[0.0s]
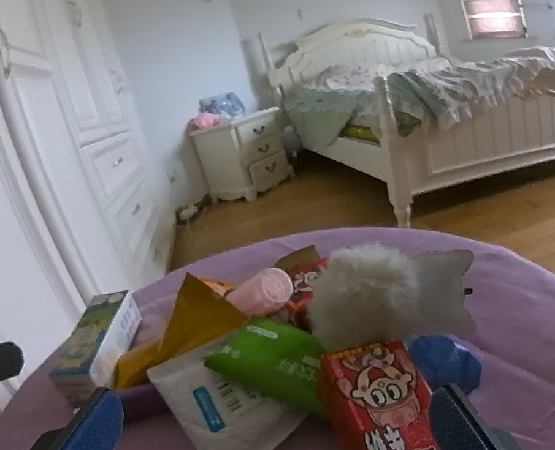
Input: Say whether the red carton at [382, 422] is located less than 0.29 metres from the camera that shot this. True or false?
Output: true
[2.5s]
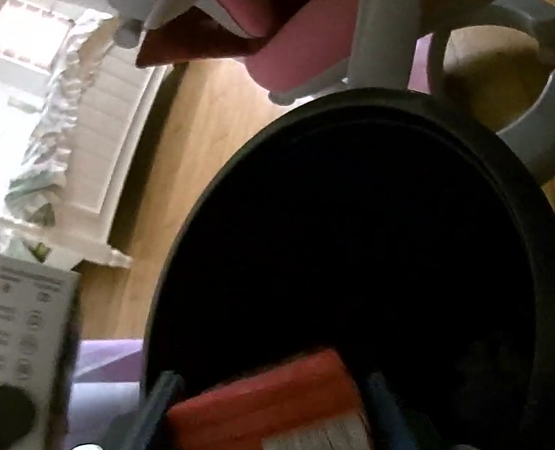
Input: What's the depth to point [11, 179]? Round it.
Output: It's roughly 1.5 metres from the lens.
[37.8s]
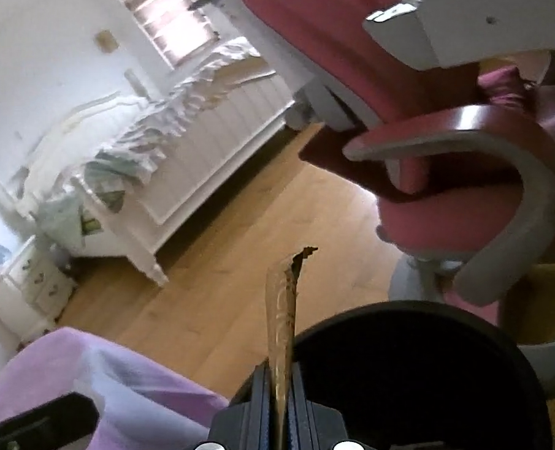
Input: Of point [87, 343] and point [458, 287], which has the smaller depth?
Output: Pretty sure it's point [87, 343].
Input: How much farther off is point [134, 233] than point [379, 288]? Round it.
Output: Roughly 0.7 metres.
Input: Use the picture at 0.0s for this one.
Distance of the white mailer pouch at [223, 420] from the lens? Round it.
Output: Approximately 0.2 metres.
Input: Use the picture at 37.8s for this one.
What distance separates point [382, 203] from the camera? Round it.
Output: Roughly 0.6 metres.
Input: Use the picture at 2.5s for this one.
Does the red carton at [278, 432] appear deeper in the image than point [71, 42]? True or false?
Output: false
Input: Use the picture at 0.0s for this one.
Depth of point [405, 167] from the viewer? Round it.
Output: The depth is 1.6 metres.
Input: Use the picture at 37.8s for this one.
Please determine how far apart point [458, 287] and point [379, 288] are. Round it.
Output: approx 0.6 metres
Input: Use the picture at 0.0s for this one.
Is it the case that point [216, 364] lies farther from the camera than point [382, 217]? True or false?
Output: false
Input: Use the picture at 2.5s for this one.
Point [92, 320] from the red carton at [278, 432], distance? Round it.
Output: That's roughly 2.2 metres.
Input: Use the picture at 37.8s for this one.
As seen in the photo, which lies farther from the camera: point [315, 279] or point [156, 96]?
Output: Point [156, 96] lies farther out.
